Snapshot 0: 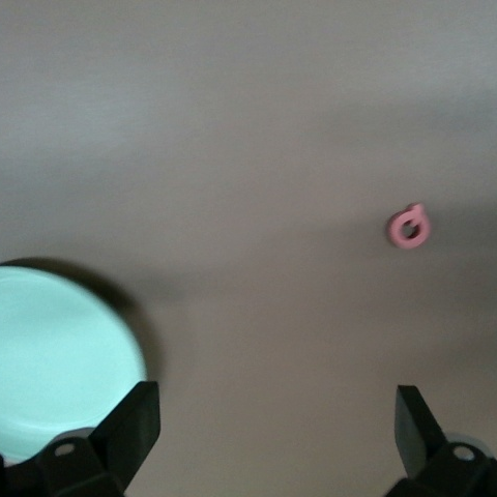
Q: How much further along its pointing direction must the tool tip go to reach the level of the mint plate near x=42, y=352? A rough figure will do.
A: 20 cm.
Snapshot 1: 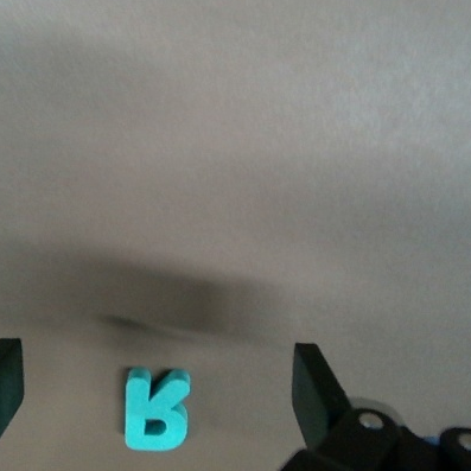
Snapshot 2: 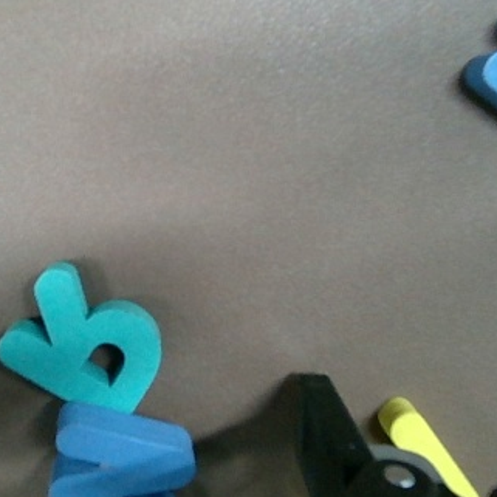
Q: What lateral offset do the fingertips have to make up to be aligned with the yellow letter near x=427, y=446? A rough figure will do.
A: Right: 7 cm.
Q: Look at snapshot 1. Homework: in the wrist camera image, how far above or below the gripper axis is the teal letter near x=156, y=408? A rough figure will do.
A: Down: 3 cm.
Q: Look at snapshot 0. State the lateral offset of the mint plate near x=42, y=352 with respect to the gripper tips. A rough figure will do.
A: Left: 23 cm.
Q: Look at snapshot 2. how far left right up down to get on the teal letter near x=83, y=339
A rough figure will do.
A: Left: 1 cm and up: 3 cm.
